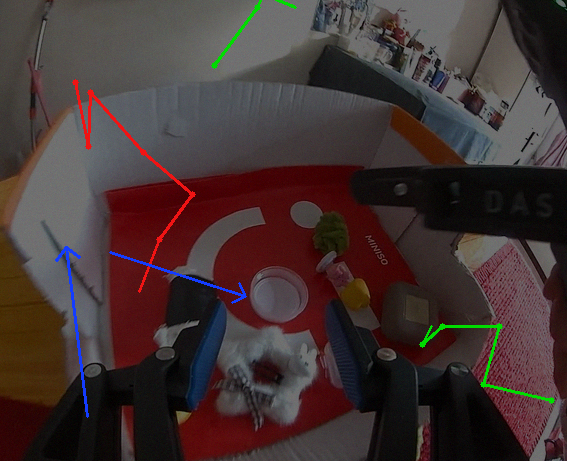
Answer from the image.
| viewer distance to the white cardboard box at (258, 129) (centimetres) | 20.2 |
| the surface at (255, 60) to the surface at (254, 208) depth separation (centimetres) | 69.2 |
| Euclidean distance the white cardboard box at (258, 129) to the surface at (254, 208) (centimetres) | 7.2 |
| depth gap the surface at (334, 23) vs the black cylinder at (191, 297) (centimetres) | 71.6 |
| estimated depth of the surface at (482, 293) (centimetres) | 15.9 |
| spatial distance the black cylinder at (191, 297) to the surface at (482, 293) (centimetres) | 22.3 |
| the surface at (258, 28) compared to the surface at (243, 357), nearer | surface at (243, 357) |
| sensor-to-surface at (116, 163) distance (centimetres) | 16.4 |
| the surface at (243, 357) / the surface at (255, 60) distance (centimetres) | 113.3 |
